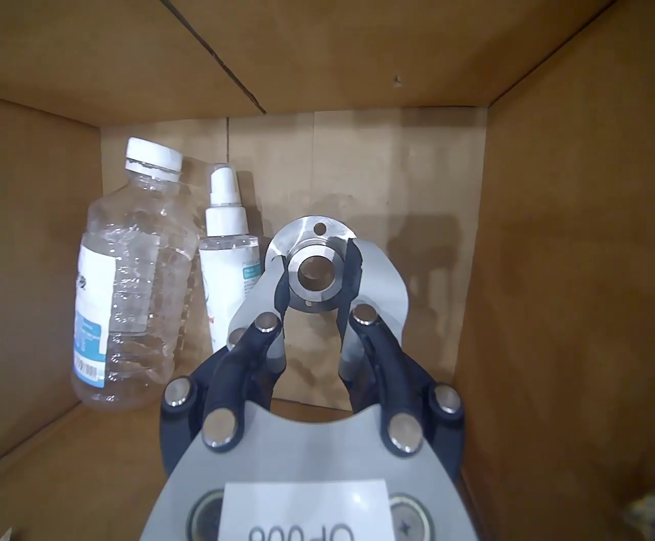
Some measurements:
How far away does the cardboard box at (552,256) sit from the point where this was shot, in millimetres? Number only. 85
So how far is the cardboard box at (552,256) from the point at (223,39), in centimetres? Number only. 15.6
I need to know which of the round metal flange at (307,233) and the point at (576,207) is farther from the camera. round metal flange at (307,233)
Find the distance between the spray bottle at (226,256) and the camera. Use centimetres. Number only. 14.4
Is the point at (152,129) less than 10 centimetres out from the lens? no
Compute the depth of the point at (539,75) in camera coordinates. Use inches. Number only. 3.6
